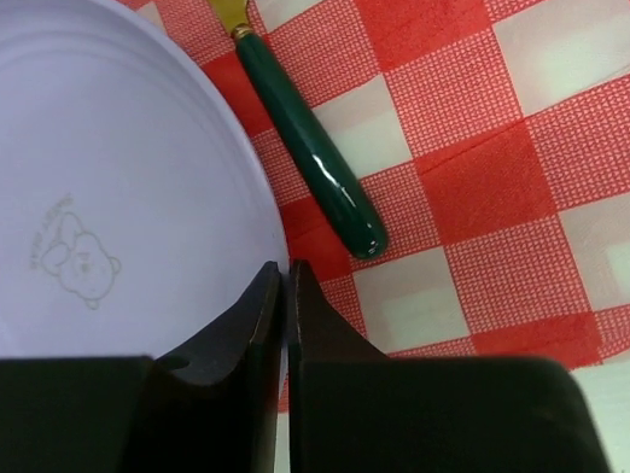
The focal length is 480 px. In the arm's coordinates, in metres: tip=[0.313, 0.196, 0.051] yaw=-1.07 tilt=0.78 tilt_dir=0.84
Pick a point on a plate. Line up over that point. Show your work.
Plate: pixel (74, 184)
Going straight down, the gripper lands at: (303, 260)
Offset right in the image ≈ -0.090 m
Offset up in the image ≈ 0.025 m
Image right, in the arm's axes = (cos(yaw), sin(yaw)) = (cos(-1.07), sin(-1.07)) = (0.480, -0.877)
Image up, in the arm's axes = (-sin(yaw), cos(yaw)) = (0.877, 0.480)
Move = offset right * image right + offset up * image up = -0.090 * (0.480, -0.877) + 0.025 * (0.877, 0.480) = (-0.021, 0.091) m
New position = tip + move = (0.313, 0.196) + (-0.021, 0.091) = (0.292, 0.287) m
Length of the move = sqrt((-0.021)^2 + 0.091^2) = 0.093 m
Already lined up (within 0.02 m)? 0.093 >= 0.02, so no
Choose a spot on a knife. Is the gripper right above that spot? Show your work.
Knife: pixel (303, 147)
Going straight down, the gripper lands at: (303, 260)
Offset right in the image ≈ 0.004 m
Offset up in the image ≈ 0.038 m
Image right, in the arm's axes = (cos(yaw), sin(yaw)) = (cos(-1.07), sin(-1.07)) = (0.480, -0.877)
Image up, in the arm's axes = (-sin(yaw), cos(yaw)) = (0.877, 0.480)
Move = offset right * image right + offset up * image up = 0.004 * (0.480, -0.877) + 0.038 * (0.877, 0.480) = (0.035, 0.015) m
New position = tip + move = (0.313, 0.196) + (0.035, 0.015) = (0.348, 0.211) m
Length of the move = sqrt(0.035^2 + 0.015^2) = 0.038 m
Lined up (within 0.02 m)? 0.038 >= 0.02, so no
